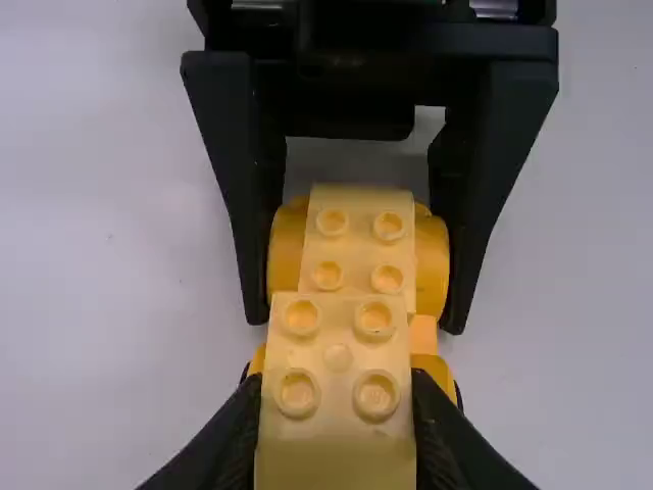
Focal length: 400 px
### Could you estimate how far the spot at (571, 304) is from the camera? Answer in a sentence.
The spot at (571, 304) appears at a camera distance of 14.7 cm.

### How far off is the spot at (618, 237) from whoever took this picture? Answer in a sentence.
The camera is separated from the spot at (618, 237) by 16.1 cm.

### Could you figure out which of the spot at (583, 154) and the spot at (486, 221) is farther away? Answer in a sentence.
Of the spot at (583, 154) and the spot at (486, 221), the more remote from the camera is the spot at (583, 154).

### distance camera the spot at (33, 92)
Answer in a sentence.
The distance between the camera and the spot at (33, 92) comes out to 19.3 cm.

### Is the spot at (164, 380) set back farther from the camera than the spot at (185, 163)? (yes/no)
no

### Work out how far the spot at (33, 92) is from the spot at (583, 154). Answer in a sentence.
From the spot at (33, 92) to the spot at (583, 154) it is 26.3 cm.

